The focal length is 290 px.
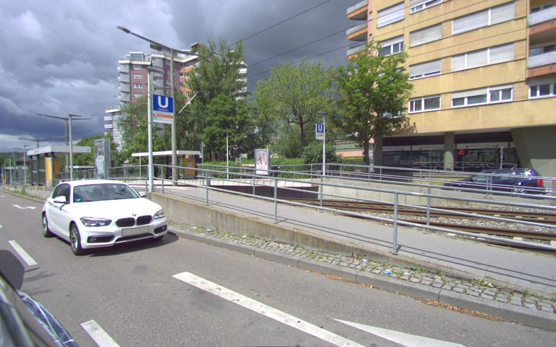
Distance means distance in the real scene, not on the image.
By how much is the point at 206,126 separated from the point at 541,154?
50.9 m

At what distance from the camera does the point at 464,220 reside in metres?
8.38

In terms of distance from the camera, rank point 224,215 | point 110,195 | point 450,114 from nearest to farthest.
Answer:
1. point 224,215
2. point 110,195
3. point 450,114

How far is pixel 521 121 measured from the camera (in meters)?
19.8

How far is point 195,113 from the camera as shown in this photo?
51075 millimetres

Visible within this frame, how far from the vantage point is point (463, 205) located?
11620 mm

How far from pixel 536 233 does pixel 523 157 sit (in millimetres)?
19148

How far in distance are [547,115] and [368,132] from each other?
1108cm

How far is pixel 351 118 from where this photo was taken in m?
22.4

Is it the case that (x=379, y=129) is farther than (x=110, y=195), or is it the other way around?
(x=379, y=129)

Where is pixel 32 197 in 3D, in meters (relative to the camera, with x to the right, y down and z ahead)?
(-19.81, 2.03, 23.74)

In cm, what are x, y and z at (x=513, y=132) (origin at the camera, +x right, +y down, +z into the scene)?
(1775, -293, 2142)

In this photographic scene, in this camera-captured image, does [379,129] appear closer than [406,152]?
Yes

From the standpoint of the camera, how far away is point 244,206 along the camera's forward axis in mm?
7474

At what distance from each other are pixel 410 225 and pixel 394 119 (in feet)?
63.1

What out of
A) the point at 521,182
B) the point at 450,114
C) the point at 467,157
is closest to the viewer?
the point at 521,182

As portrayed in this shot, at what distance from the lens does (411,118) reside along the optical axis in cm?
2480

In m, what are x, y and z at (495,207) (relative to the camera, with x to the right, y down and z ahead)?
(8.27, 1.27, 10.80)

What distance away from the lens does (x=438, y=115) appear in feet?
76.6

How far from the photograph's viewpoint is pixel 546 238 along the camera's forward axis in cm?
638

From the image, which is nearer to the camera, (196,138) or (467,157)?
(467,157)

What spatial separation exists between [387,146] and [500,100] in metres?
10.2

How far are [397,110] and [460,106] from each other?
494cm
